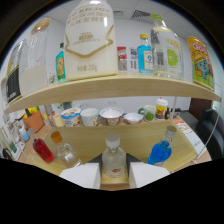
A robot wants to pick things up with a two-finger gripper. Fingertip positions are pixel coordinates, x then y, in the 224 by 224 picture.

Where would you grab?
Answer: [[99, 155], [129, 152]]

